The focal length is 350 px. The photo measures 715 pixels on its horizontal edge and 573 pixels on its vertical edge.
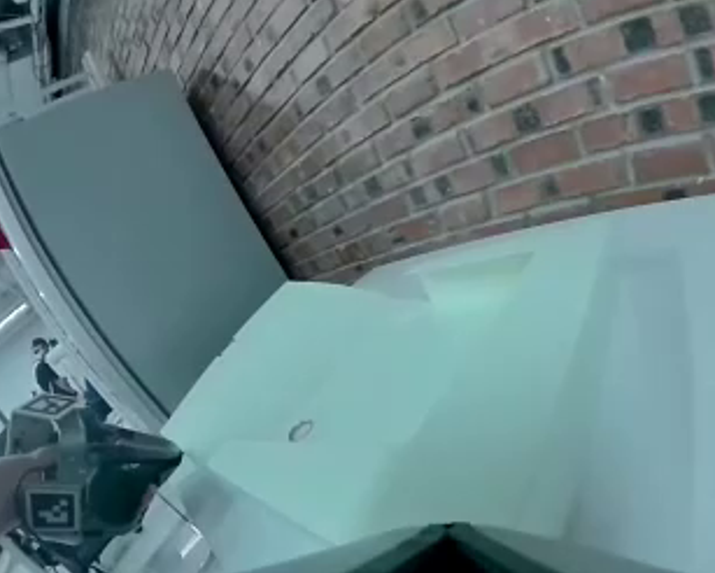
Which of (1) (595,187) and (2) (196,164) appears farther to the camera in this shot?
(2) (196,164)

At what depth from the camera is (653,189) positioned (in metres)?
0.40

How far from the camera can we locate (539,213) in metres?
0.55

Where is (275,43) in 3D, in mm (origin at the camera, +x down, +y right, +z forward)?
(-540, -198, 745)

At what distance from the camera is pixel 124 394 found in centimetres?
80.1

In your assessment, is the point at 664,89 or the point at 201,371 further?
the point at 201,371

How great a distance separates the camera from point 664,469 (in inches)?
4.47

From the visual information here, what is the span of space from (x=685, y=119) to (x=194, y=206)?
104.5 centimetres

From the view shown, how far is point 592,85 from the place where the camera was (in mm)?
403

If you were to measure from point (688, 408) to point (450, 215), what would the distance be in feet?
1.91

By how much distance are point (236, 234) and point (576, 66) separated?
881 millimetres

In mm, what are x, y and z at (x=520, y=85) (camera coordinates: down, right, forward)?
(-316, 228, 474)

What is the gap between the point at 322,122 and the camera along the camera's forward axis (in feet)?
2.55

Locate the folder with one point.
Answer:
(401, 376)

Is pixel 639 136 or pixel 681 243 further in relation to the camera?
pixel 639 136

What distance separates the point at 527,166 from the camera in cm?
52.8

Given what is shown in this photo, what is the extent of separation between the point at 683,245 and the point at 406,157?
1.693ft

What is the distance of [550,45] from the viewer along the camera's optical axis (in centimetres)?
41.6
